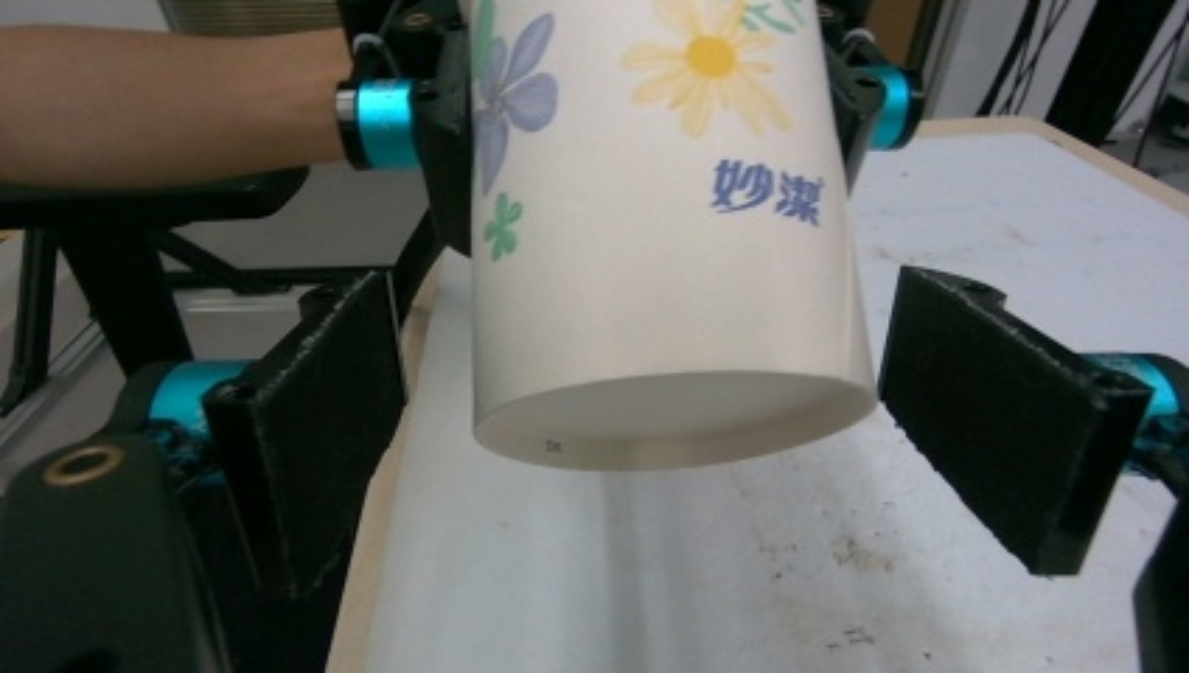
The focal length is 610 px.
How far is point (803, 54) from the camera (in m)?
0.101
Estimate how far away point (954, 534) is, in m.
0.230
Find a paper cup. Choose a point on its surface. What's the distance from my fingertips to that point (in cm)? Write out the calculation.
Where the fingertips would meet: at (642, 371), depth ≈ 11.2 cm
Paper cup: at (674, 357), depth ≈ 8.4 cm
Forward = object depth - fingertip depth = 8.4 - 11.2 = -2.8 cm
Right of the fingertips ≈ 0.2 cm
Down from the fingertips ≈ -0.4 cm
Total distance = sqrt(forward^2 + right^2 + down^2) = sqrt((-2.8)^2 + 0.2^2 + (-0.4)^2) = 2.8 cm
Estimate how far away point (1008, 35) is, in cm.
164.8
